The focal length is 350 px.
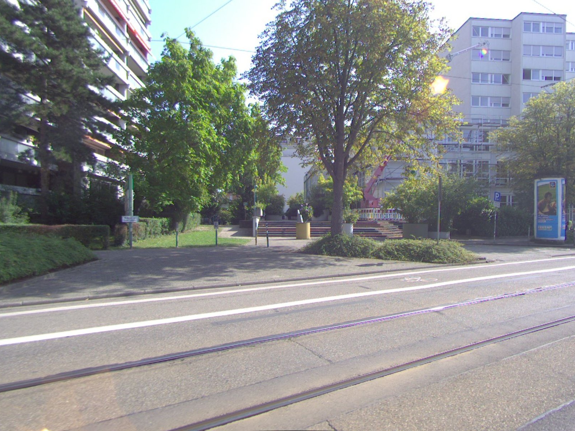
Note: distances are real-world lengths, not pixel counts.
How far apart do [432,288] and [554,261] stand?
768 centimetres

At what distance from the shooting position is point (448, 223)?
78.5 feet

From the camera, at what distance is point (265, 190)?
3317 cm

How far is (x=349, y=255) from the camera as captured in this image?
12663mm

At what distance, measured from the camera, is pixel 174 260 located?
10636mm

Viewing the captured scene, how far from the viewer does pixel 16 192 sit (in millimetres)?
18048

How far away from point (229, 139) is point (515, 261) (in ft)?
56.4

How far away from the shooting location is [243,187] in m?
37.9

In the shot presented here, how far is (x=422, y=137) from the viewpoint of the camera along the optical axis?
43.3 feet

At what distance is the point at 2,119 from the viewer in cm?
1608

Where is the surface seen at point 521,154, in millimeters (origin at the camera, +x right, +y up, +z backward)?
(15958, 4000, -23647)

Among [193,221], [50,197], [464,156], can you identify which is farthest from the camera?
[464,156]

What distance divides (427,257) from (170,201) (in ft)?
58.0

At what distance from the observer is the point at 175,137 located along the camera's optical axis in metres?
19.7

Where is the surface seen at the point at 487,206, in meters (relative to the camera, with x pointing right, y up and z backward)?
(14.91, 0.66, -25.91)

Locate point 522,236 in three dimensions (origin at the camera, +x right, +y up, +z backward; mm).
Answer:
(16551, -1414, -24409)

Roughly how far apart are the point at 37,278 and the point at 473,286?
9641 mm

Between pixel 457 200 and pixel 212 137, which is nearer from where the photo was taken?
pixel 212 137

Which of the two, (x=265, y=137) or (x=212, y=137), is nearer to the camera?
(x=265, y=137)

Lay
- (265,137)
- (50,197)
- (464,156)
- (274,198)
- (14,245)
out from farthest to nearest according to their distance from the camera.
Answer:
(464,156)
(274,198)
(50,197)
(265,137)
(14,245)

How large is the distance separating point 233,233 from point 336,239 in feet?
34.3

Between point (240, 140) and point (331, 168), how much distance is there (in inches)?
399

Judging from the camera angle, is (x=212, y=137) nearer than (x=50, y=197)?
No
